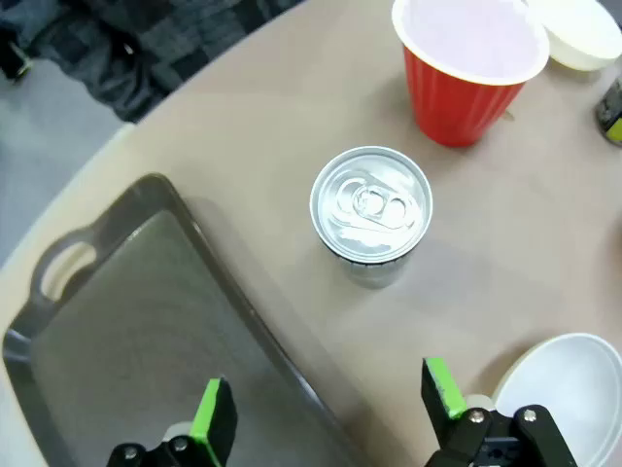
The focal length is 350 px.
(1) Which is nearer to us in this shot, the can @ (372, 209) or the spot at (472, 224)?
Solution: The can @ (372, 209).
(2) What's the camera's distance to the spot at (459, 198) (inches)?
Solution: About 10.1 inches.
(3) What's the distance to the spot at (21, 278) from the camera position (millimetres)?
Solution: About 271 millimetres.
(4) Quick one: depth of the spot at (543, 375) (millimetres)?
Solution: About 186 millimetres.
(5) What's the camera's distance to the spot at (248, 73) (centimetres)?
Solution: About 30.2 centimetres.
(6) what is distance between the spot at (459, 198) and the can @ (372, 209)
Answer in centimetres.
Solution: About 12.6 centimetres.
